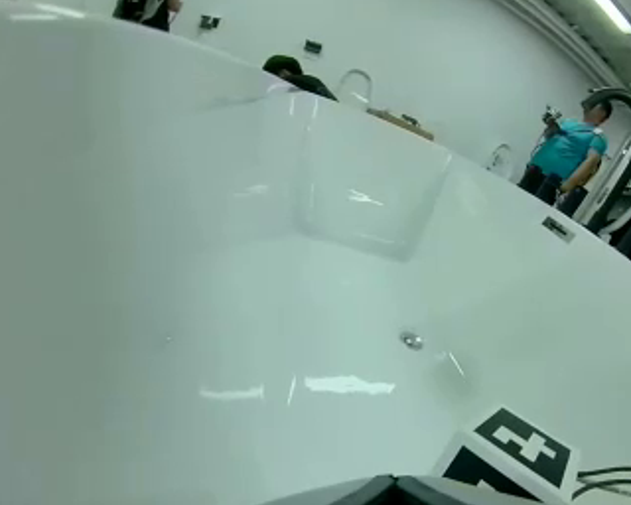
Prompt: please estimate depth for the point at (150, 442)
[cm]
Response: About 41 centimeters

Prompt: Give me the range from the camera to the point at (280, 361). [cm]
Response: About 56 centimeters

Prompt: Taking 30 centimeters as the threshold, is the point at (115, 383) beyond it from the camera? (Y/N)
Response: Y

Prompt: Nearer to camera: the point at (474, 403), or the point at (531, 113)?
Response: The point at (474, 403)

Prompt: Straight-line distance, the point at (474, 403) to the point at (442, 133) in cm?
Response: About 342 centimeters

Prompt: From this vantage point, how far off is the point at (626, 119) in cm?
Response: About 296 centimeters

